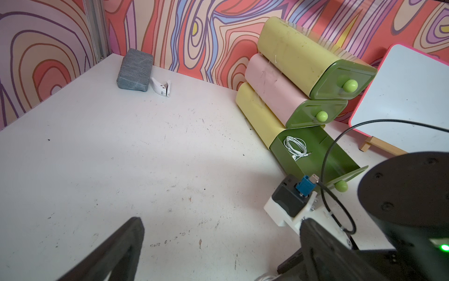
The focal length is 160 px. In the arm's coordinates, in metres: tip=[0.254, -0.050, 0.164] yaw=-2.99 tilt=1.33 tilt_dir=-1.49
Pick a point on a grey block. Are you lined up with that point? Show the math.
Grey block: pixel (133, 79)
Going straight down, the gripper lands at: (188, 278)
Gap right in the picture ≈ -0.199 m
Gap up in the picture ≈ 0.337 m
Picture right, in the arm's axes = (cos(yaw), sin(yaw)) = (cos(-2.99), sin(-2.99)) = (-0.989, -0.151)
Picture up, in the arm's axes = (-sin(yaw), cos(yaw)) = (0.151, -0.989)
Move = gap right × picture right + gap up × picture up = -0.199 × (-0.989, -0.151) + 0.337 × (0.151, -0.989) = (0.248, -0.303) m
Goal = tip + move = (0.254, -0.050) + (0.248, -0.303) = (0.502, -0.353) m
Length of the move = √(0.248² + (-0.303)²) = 0.392 m
Lined up (within 0.02 m)? 0.392 ≥ 0.02, so no
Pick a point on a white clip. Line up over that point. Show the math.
White clip: pixel (161, 89)
Going straight down, the gripper lands at: (188, 278)
Gap right in the picture ≈ -0.135 m
Gap up in the picture ≈ 0.345 m
Picture right, in the arm's axes = (cos(yaw), sin(yaw)) = (cos(-2.99), sin(-2.99)) = (-0.989, -0.151)
Picture up, in the arm's axes = (-sin(yaw), cos(yaw)) = (0.151, -0.989)
Move = gap right × picture right + gap up × picture up = -0.135 × (-0.989, -0.151) + 0.345 × (0.151, -0.989) = (0.186, -0.321) m
Goal = tip + move = (0.254, -0.050) + (0.186, -0.321) = (0.440, -0.371) m
Length of the move = √(0.186² + (-0.321)²) = 0.371 m
Lined up to begin with (within 0.02 m)? 0.371 ≥ 0.02, so no
